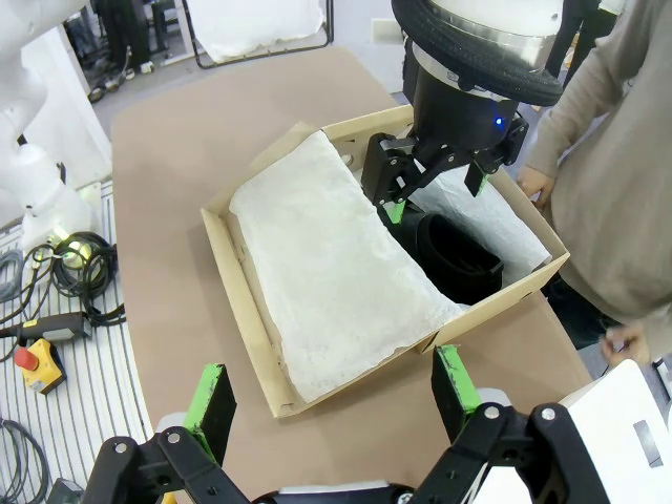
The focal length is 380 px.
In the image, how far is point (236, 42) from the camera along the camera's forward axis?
7.691 ft

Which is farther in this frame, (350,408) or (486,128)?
(350,408)

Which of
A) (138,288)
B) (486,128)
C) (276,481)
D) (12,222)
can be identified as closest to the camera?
(486,128)

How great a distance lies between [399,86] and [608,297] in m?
2.05

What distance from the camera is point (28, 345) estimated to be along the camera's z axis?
1.881ft

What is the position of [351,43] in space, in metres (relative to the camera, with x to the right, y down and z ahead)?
(0.107, -1.606, 2.519)

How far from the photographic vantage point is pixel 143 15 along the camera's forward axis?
2.11m

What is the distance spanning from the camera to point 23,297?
647 mm

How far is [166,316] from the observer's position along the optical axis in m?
0.51

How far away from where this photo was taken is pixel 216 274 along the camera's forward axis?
547 mm

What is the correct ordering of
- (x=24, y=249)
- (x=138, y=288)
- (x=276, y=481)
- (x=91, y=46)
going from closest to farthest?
(x=276, y=481) → (x=138, y=288) → (x=24, y=249) → (x=91, y=46)

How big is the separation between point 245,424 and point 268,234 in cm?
26.0

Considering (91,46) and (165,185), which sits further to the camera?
(91,46)

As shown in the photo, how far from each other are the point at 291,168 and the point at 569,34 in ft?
7.11

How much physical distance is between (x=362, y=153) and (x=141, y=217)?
1.296 feet

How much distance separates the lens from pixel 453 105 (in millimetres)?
225

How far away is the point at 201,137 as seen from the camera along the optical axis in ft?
2.29

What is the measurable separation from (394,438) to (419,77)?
15.58 inches

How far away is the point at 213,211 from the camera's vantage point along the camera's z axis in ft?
1.87

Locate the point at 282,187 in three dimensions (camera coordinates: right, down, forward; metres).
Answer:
(-0.077, -0.103, 0.534)

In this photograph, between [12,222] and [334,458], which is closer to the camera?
[334,458]

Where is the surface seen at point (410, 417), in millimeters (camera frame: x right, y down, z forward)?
(92, 197, 444)

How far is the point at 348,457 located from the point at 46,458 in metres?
0.58
